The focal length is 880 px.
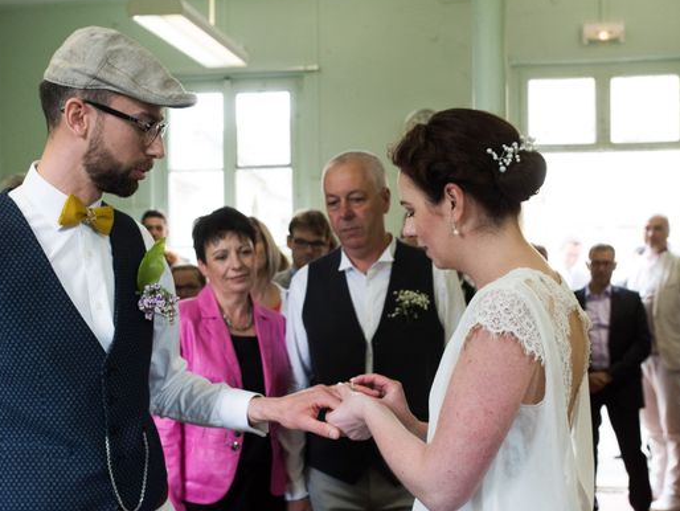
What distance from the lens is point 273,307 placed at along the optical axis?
4119 mm

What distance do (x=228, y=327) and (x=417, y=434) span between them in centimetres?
127

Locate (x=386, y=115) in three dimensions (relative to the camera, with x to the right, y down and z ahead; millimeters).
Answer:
(427, -1273, 8089)

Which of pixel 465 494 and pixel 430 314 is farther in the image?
pixel 430 314

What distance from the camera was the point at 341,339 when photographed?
116 inches

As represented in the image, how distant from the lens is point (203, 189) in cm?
850

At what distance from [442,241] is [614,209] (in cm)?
675

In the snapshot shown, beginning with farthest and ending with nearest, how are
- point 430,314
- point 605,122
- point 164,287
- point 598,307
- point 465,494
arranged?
point 605,122
point 598,307
point 430,314
point 164,287
point 465,494

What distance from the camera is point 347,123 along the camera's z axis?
8.14 m

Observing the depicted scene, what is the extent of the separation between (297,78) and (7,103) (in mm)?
2880

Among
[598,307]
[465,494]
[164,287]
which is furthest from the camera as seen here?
[598,307]

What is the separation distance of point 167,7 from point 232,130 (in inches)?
127

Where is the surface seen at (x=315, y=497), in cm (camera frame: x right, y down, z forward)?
(-8, 81, 295)

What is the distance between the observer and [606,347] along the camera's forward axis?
5.51 m

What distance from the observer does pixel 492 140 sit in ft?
5.44

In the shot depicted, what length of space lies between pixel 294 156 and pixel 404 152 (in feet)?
21.7

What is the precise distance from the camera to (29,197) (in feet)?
5.52

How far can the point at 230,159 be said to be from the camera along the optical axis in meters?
8.43

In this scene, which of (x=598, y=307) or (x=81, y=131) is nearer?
(x=81, y=131)

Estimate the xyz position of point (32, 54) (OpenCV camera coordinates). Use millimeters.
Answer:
(-3013, -1964, 8570)

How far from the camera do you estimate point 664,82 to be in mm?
7867

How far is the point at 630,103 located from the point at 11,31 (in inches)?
232

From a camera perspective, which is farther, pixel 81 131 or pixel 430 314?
pixel 430 314
